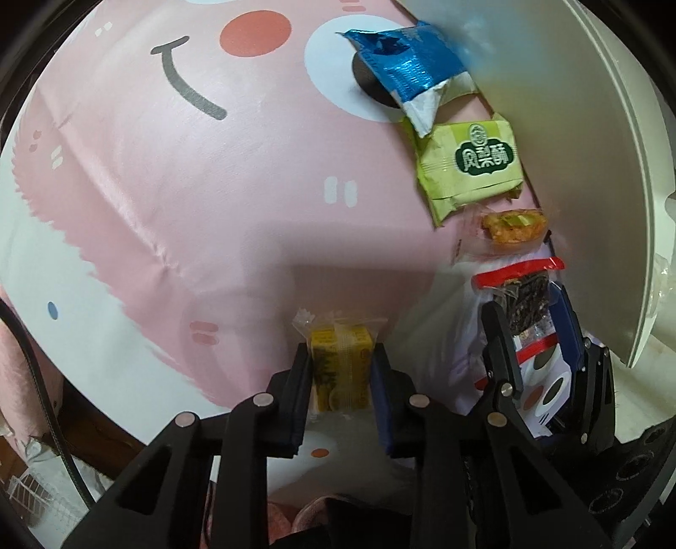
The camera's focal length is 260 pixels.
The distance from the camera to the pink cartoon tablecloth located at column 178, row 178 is 9.0cm.
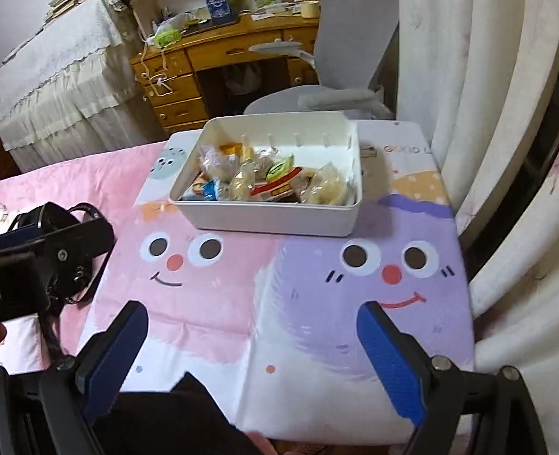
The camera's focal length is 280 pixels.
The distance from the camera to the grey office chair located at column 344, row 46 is 83.7cm.
